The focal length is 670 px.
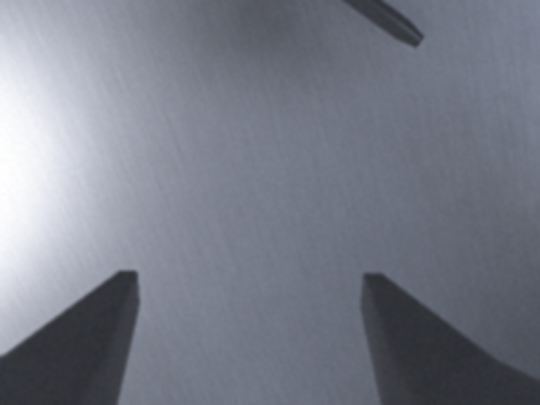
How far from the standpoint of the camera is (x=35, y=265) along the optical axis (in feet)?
0.822

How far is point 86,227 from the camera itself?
244 mm

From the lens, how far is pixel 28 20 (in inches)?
8.34

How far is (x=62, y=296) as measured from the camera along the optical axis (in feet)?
0.842

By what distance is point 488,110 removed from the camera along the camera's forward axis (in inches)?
9.02

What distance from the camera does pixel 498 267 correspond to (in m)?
0.255

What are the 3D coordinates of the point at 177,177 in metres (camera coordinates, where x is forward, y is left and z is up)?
(0.237, 0.033, 0.009)

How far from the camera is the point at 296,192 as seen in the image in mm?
240

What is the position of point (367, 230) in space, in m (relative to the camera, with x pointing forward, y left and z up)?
(0.248, -0.035, -0.010)

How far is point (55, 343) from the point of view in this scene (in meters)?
0.095

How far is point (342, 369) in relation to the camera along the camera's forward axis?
0.899ft
